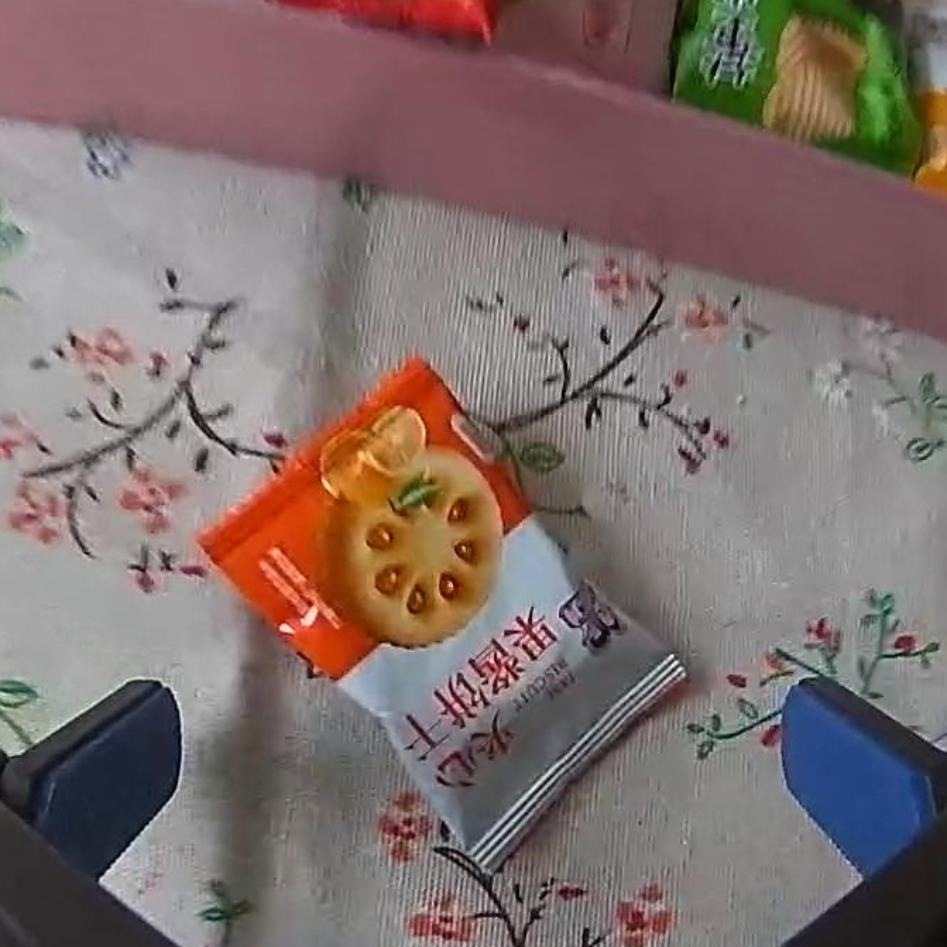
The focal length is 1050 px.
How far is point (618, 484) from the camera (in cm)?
18.9
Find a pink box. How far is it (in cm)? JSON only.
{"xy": [68, 45], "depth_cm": 16.5}
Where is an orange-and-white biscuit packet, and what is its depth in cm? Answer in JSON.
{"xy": [398, 556], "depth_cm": 16.5}
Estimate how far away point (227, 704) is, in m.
0.159
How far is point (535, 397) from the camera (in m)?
0.192
